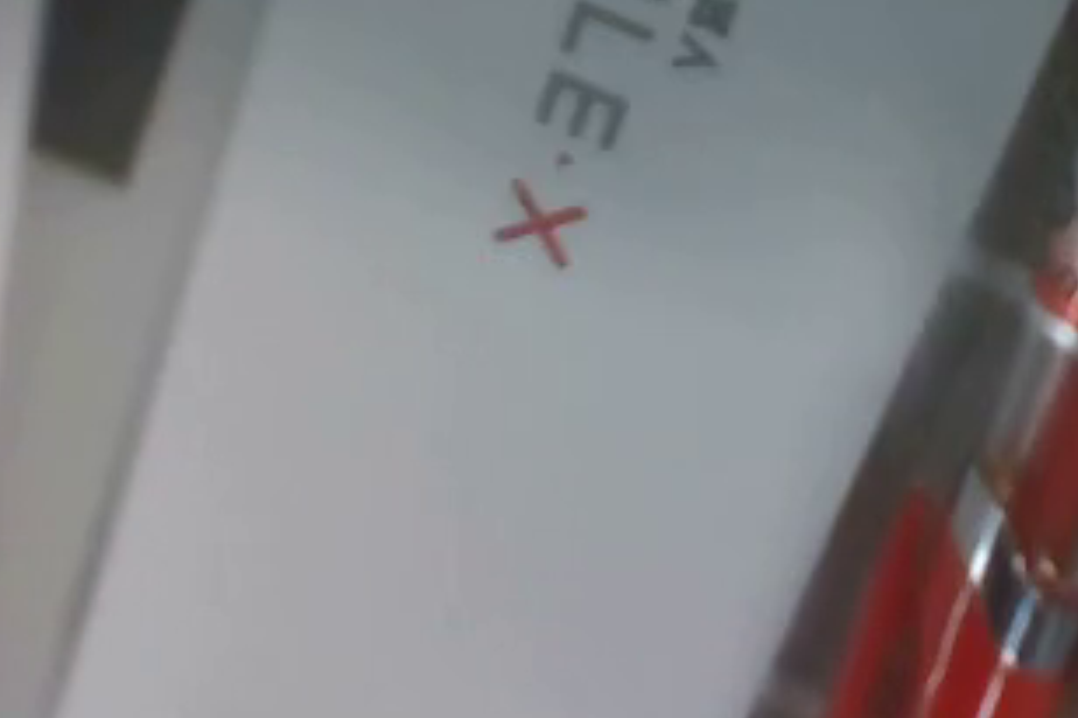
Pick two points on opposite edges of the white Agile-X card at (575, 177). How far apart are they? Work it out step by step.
Physical size: about 5.3 cm
Endpoints: (239, 53), (928, 307)
Size in pixels = sqrt((928 - 239)^2 + (307 - 53)^2) = 734 px
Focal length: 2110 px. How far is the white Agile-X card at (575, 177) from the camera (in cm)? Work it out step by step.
Depth = focal length * physical size / size in pixels = 2110 * 5.3 / 734 = 15.2 cm
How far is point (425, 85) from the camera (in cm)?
15.2
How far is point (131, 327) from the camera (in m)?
0.164
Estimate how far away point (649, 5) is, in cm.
14.7
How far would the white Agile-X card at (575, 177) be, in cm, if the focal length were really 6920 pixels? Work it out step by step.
Depth = focal length * physical size / size in pixels = 6920 * 5.3 / 734 = 50.0 cm
